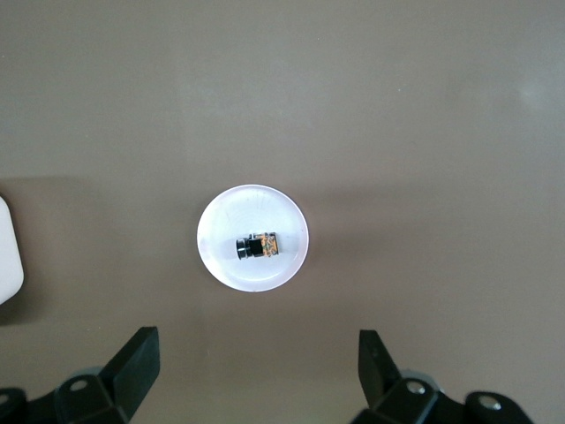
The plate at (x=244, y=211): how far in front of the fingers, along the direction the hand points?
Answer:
415 millimetres.
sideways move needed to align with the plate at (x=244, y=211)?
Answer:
Left 54 millimetres.
